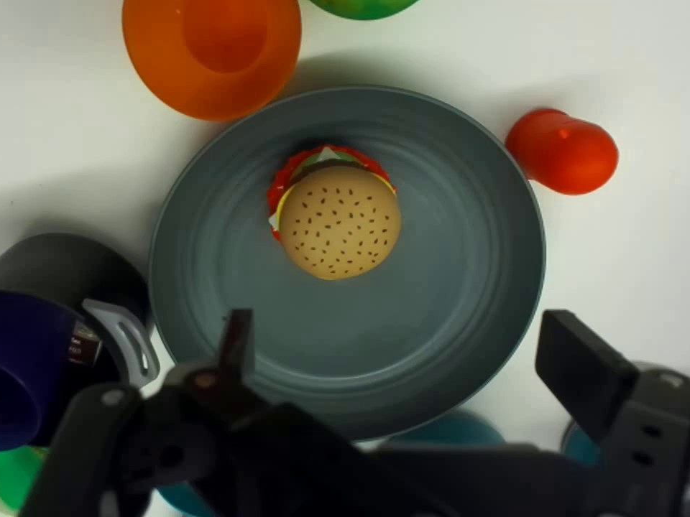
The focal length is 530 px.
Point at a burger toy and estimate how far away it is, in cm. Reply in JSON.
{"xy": [340, 223], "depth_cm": 28.0}
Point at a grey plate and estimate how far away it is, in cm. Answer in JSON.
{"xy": [440, 309], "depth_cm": 38.0}
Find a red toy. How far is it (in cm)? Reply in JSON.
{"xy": [563, 150], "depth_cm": 28.6}
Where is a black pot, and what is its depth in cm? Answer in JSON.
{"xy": [59, 273], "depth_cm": 29.1}
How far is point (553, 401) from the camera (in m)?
0.431
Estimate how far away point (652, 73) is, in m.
0.324
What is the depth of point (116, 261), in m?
0.330
